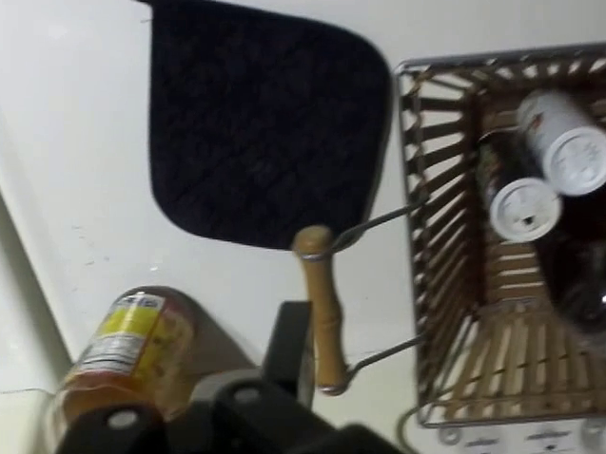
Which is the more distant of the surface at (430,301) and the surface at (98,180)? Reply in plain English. The surface at (98,180) is the farther one.
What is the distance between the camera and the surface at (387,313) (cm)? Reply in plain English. Close to 55.1 cm.
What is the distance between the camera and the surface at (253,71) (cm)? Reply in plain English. Estimated at 47.1 cm.
